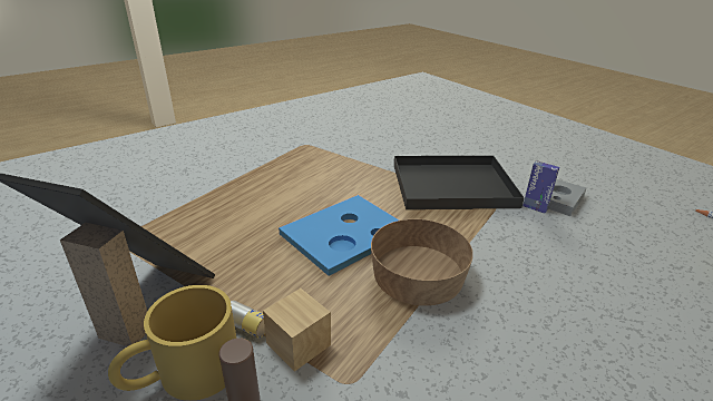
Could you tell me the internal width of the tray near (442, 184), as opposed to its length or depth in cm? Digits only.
16.0
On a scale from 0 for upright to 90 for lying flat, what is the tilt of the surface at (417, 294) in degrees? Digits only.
8
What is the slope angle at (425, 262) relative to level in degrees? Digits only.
0
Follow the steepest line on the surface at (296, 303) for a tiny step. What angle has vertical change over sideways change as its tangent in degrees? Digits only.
0
